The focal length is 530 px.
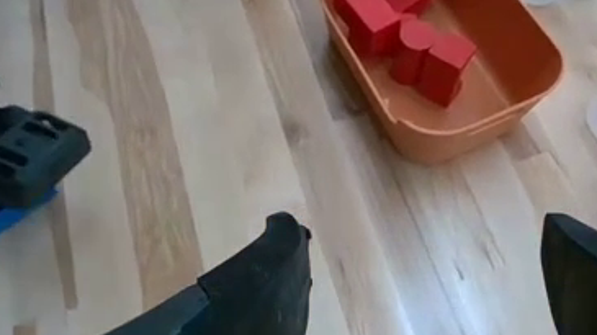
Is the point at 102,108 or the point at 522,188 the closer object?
the point at 522,188

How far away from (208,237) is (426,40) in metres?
0.23

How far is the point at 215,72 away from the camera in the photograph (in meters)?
0.49

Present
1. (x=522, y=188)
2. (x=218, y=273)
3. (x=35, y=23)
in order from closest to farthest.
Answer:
(x=218, y=273) → (x=522, y=188) → (x=35, y=23)

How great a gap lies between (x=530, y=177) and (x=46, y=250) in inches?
15.27

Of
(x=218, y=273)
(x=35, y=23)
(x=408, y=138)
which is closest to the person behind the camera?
(x=218, y=273)

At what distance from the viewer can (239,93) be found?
0.48 m

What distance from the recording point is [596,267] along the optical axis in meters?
0.08

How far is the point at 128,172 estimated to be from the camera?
0.45 metres

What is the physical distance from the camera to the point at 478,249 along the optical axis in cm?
40.6

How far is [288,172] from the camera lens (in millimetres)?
444

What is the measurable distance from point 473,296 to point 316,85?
0.23 meters

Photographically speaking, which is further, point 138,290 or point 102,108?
point 102,108

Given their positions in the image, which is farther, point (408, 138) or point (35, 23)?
point (35, 23)

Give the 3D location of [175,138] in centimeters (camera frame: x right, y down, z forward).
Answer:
(-10.1, -2.5, 46.3)

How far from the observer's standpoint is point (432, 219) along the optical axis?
0.42 m

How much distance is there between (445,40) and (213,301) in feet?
1.29

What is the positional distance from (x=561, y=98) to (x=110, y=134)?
402mm

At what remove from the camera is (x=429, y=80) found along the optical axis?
0.44m

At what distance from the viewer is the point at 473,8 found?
469 mm

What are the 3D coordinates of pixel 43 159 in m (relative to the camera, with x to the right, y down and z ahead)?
(-0.148, -0.005, 0.332)

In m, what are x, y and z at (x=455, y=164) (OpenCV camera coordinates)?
(0.134, -0.003, 0.439)

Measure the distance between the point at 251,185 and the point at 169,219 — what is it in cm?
6.8
